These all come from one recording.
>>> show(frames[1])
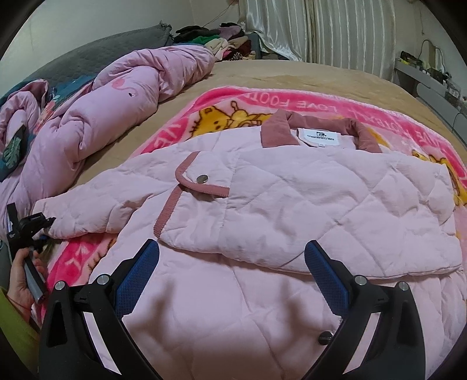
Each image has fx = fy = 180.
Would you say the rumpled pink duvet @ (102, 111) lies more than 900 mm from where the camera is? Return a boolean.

False

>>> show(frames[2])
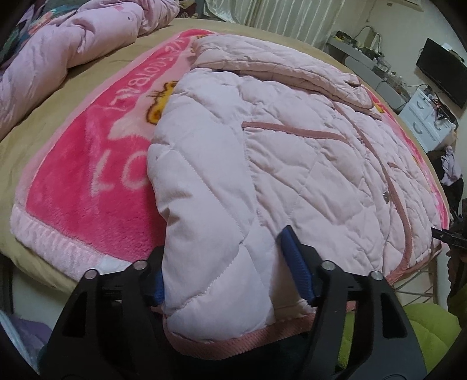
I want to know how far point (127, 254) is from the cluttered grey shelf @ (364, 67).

2651 mm.

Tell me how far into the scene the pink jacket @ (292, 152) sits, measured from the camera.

159 mm.

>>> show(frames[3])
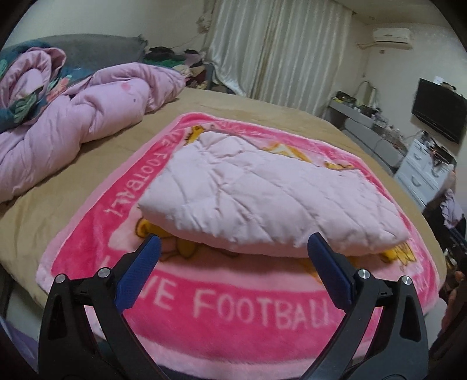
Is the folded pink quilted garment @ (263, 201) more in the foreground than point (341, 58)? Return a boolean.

True

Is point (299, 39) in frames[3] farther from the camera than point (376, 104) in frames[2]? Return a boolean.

True

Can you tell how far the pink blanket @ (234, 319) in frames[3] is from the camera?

201 mm.

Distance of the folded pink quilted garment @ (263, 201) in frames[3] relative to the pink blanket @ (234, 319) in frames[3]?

179 mm.

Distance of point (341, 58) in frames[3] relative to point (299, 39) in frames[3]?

816 mm.

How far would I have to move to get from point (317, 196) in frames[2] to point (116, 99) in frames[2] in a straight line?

320 mm.

